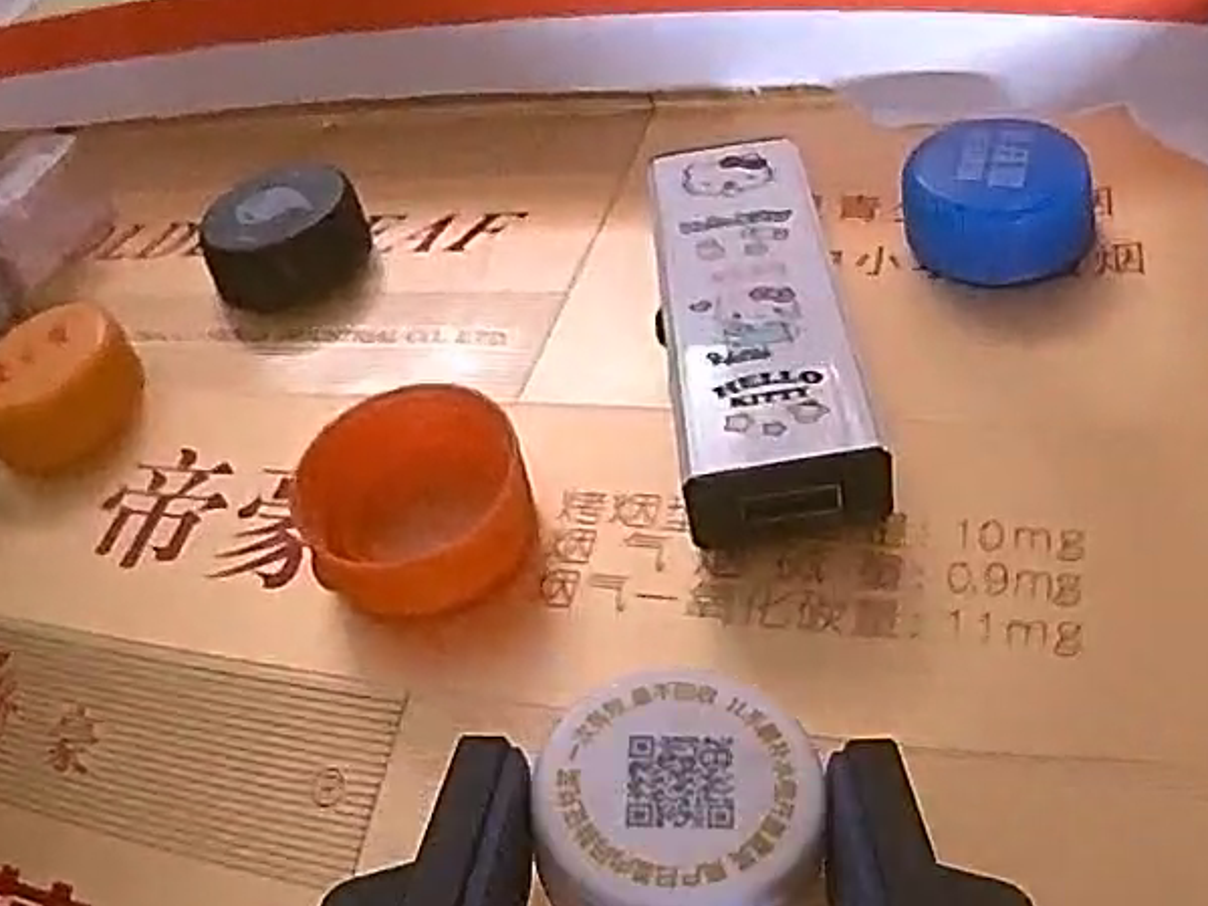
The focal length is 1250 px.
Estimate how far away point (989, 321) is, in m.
0.175
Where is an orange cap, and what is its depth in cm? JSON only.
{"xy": [412, 485], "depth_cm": 15.7}
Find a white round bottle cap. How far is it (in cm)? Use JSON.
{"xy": [670, 796], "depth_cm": 11.7}
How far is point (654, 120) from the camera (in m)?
0.225
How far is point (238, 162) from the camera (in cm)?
24.4
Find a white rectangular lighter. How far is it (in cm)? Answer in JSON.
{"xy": [761, 358], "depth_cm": 15.7}
